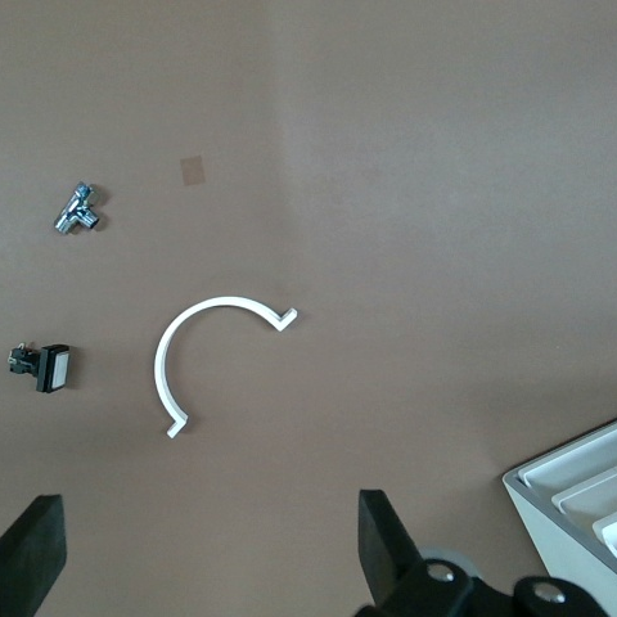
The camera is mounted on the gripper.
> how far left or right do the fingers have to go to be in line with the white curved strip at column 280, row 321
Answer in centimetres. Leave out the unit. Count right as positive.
4.8
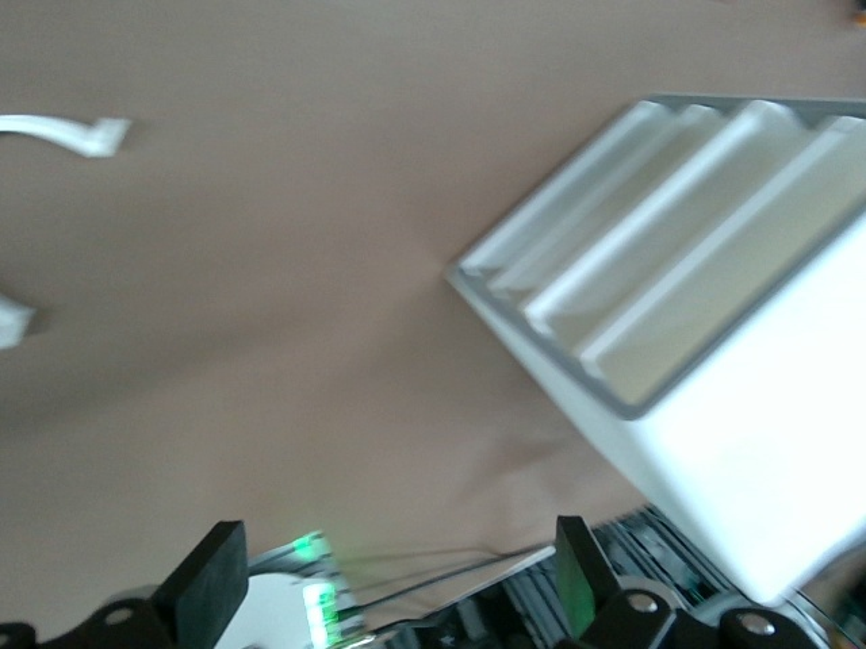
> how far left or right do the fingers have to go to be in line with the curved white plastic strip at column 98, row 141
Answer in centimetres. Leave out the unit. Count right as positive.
-23.4
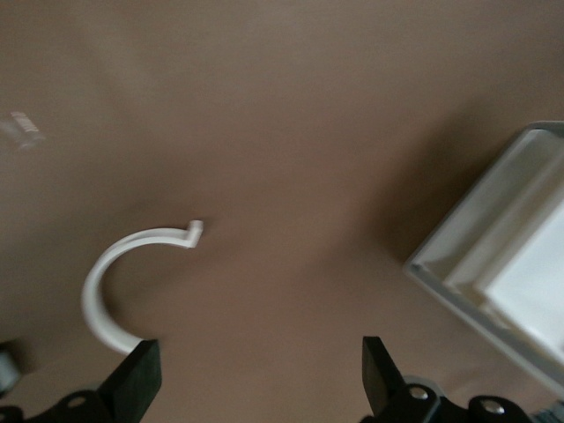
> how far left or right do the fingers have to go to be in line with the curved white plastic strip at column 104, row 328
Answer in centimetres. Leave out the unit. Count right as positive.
-19.8
